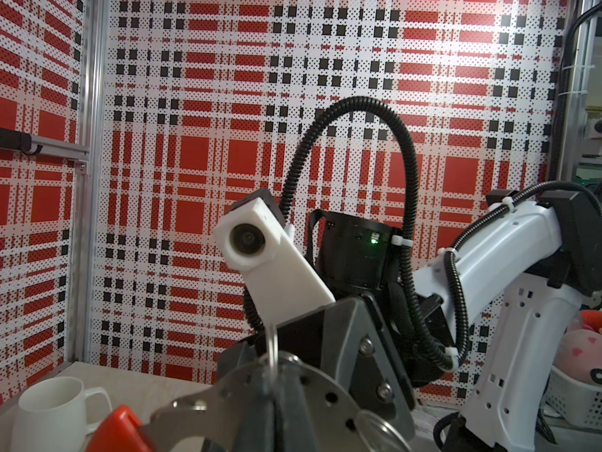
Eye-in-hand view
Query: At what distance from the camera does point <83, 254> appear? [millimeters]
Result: 697 mm
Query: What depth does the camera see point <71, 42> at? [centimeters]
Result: 60.6 cm
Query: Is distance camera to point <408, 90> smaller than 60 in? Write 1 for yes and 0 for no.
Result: 1
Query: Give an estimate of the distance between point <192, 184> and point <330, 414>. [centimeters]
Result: 66.9 cm
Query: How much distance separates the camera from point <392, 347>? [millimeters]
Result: 187 mm
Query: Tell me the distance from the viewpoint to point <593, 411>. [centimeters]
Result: 69.0 cm
